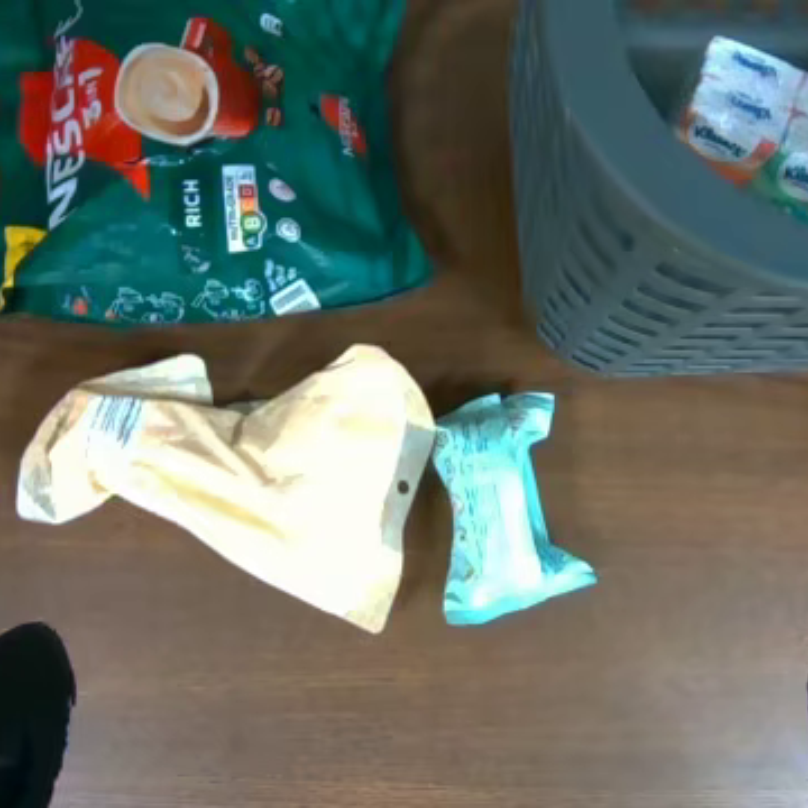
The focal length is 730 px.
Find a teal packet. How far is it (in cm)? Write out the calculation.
Position in the image: (512, 571)
Endpoints: (474, 401), (523, 609)
Size in the image = sqrt((523 - 474)^2 + (609 - 401)^2) = 214 px
Physical size: about 11.4 cm
Depth = focal length * physical size / size in the image = 730 * 11.4 / 214 = 38.9 cm
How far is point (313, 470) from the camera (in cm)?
38.3
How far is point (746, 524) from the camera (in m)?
0.436
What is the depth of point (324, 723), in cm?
39.0
